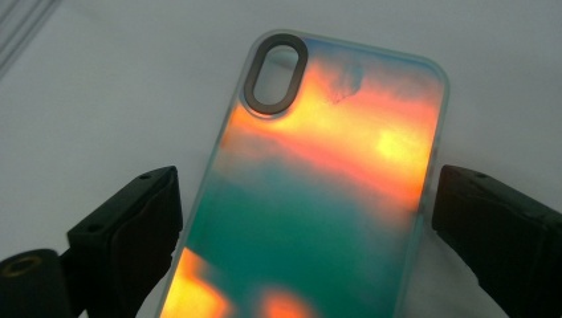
1. What's the camera depth reading for pixel (240, 76) (centimetres)?
Looks like 11.4 cm.
2. I'd like the distance from the camera to pixel (557, 123). Use centimetres.
It's 10.1 cm away.
3. Straight-line distance, pixel (240, 76) to pixel (300, 64) (centimetres)?
About 2.4 cm.
4. Find the real distance, not the image one, between pixel (419, 40) and pixel (557, 123). Use centimetres.
I'd say 5.6 cm.
5. Find the depth of pixel (292, 114). Use centimetres.
Roughly 10.9 cm from the viewpoint.
6. Tell me how far into the scene pixel (419, 40) sits, measured from the camera. Use centimetres.
The depth is 11.2 cm.
7. Quick one: depth of pixel (300, 64) (centimetres)?
It's about 11.2 cm away.
